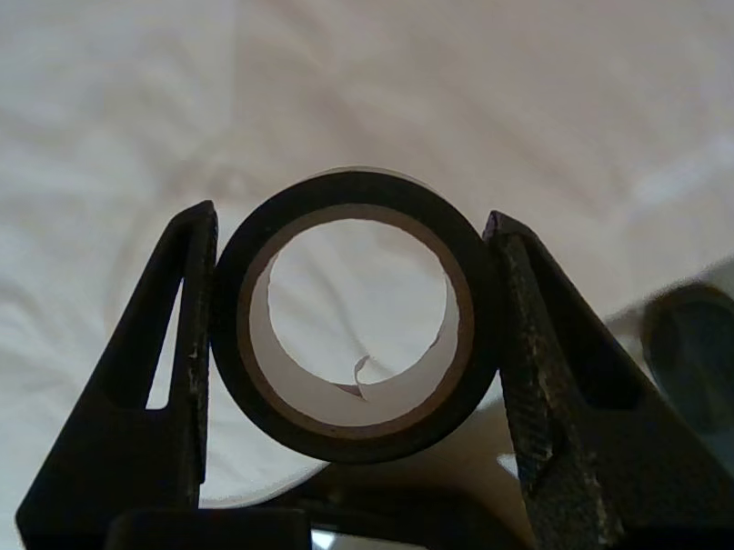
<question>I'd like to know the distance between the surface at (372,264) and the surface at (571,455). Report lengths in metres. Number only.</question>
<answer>0.136</answer>
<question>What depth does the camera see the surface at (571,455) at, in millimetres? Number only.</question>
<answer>82</answer>
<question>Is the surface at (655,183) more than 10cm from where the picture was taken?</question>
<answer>Yes</answer>
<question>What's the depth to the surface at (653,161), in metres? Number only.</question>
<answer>0.195</answer>
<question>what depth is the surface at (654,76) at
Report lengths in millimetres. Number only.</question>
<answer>186</answer>
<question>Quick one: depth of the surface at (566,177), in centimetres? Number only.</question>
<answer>19.7</answer>
